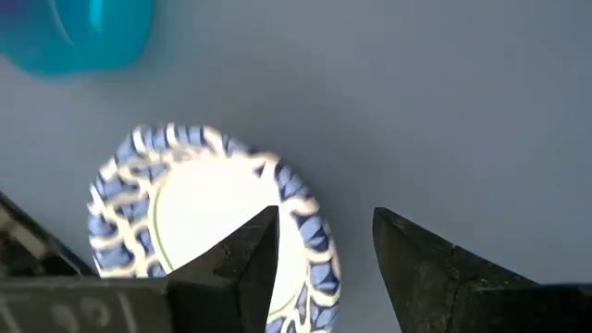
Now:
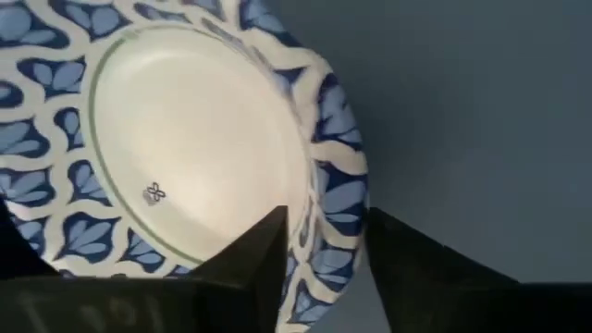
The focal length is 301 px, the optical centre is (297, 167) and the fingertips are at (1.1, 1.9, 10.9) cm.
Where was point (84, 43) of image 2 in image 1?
[148, 186]
